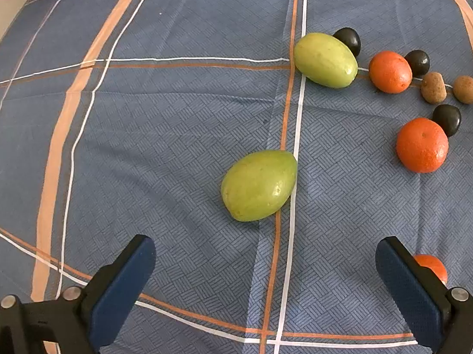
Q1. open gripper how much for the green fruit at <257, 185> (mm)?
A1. 49 millimetres

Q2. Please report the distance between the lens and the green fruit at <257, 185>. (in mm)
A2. 150 millimetres

